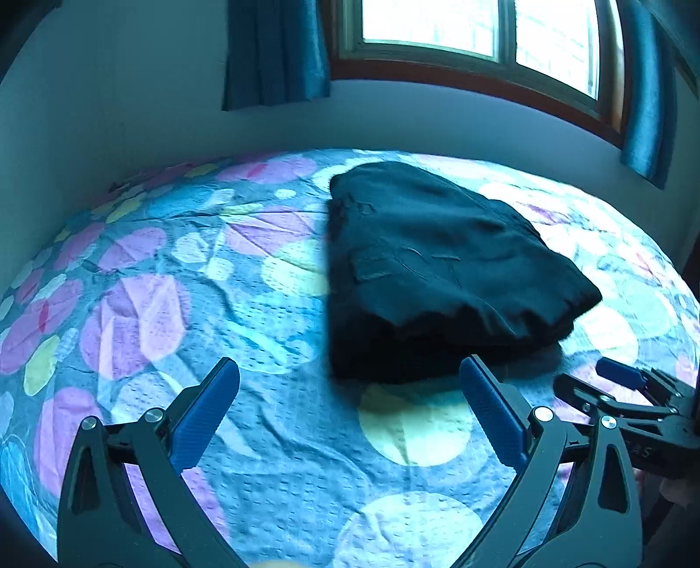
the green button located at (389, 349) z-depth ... not in frame
bedspread in frame ... true
